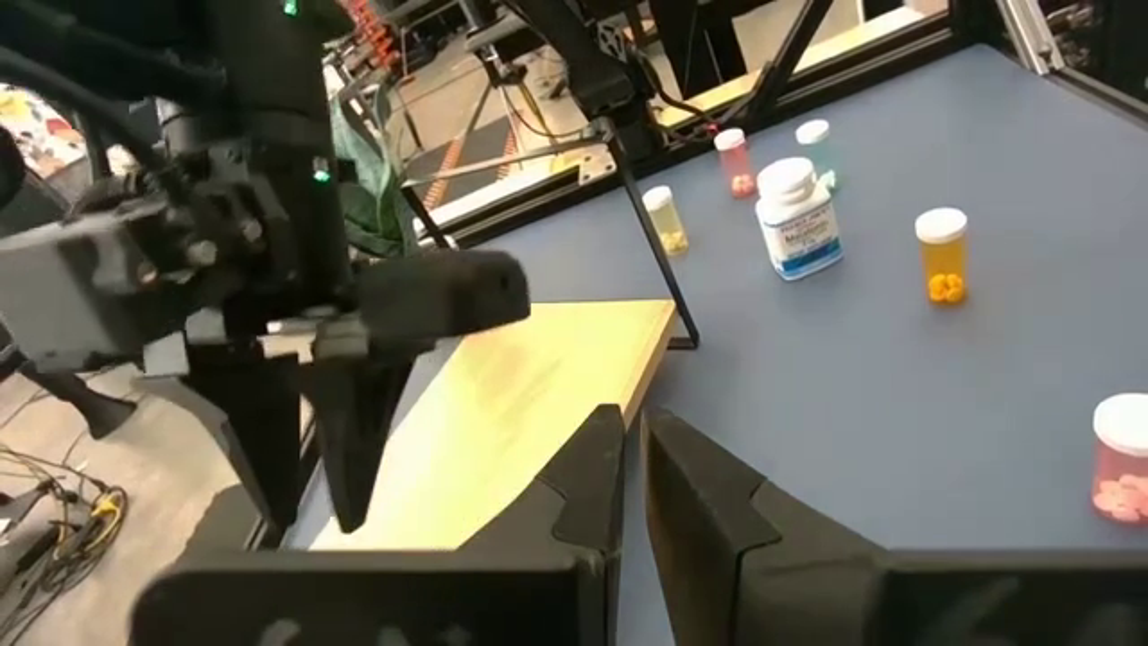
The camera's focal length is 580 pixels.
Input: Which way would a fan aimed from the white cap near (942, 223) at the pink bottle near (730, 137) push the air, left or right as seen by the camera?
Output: left
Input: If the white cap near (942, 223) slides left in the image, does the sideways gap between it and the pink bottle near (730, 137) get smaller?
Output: yes
